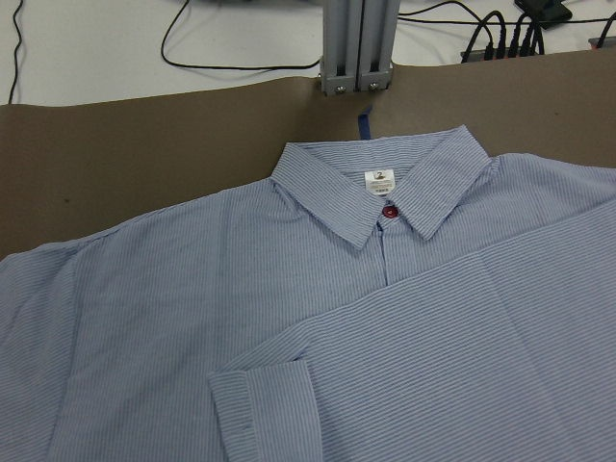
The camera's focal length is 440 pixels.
[request] Not the pixel distance, the real one: how far is the spot at pixel 69,185 from the spot at pixel 204,338?
(A) 20 centimeters
(B) 12 centimeters
[reply] A
[request] Let me know how far beyond the spot at pixel 356,34 the spot at pixel 117,118 sits along the viewing direction.
(A) 6 centimeters
(B) 13 centimeters
[reply] A
[request] Estimate the distance that separates the spot at pixel 39,108 and the spot at pixel 213,325.
(A) 30 centimeters
(B) 19 centimeters
[reply] A
[request] camera to the spot at pixel 213,325 distance pls
(A) 74 centimeters
(B) 34 centimeters
[reply] B
[request] please estimate depth for the spot at pixel 512,277
(A) 16 centimeters
(B) 35 centimeters
[reply] B
[request] The spot at pixel 204,338 and the spot at pixel 39,108: which of them is farther from the lens?
(A) the spot at pixel 39,108
(B) the spot at pixel 204,338
[reply] A
